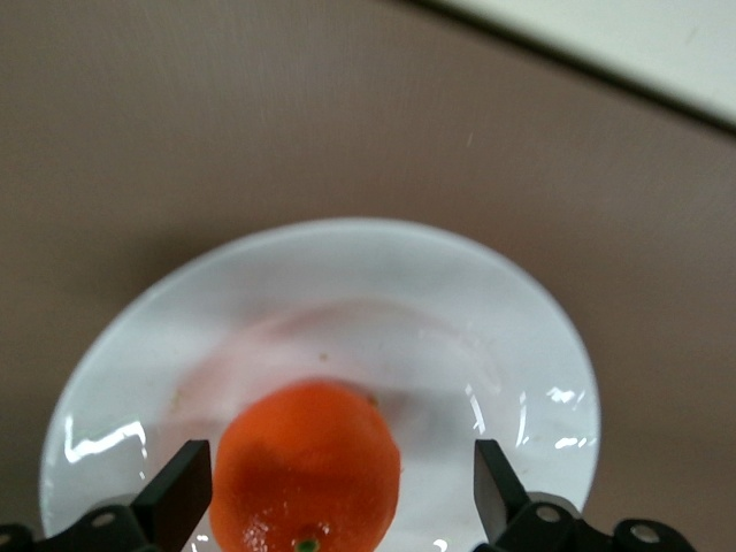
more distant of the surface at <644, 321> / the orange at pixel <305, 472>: The surface at <644, 321>.
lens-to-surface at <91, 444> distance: 16.9 centimeters.
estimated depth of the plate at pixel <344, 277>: 17.5 centimeters.
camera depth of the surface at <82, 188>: 16.5 centimeters.
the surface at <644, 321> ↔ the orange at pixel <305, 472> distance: 19.0 centimeters.
